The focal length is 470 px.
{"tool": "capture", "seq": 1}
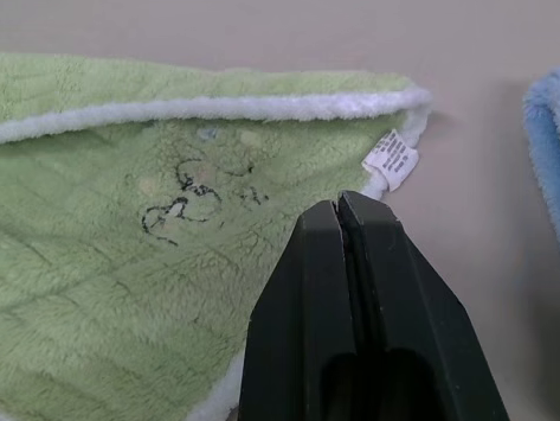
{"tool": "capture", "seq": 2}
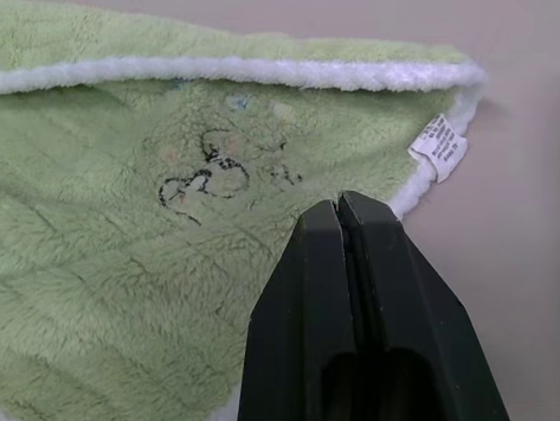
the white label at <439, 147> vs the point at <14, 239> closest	point at <14, 239>
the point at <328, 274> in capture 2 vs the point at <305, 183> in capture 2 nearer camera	point at <328, 274> in capture 2
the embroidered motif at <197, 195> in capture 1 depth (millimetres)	180
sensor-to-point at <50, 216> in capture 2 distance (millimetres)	141
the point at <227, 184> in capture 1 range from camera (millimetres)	181
